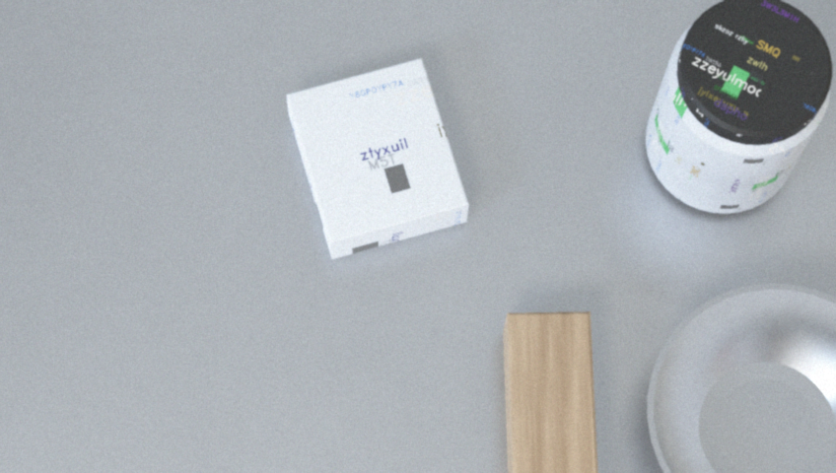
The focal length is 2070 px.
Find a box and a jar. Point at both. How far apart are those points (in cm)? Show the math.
Box: at (378, 158), depth ≈ 102.0 cm
Jar: at (738, 103), depth ≈ 94.5 cm
Difference across the image ≈ 16.8 cm
Depth difference = 102.0 − 94.5 = 7.5 cm
Total distance = √(difference across the image² + depth difference²) = √(16.8² + 7.5²) = 18.4 cm
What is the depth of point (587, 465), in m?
0.97
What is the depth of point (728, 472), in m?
1.00
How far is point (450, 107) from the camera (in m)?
1.06
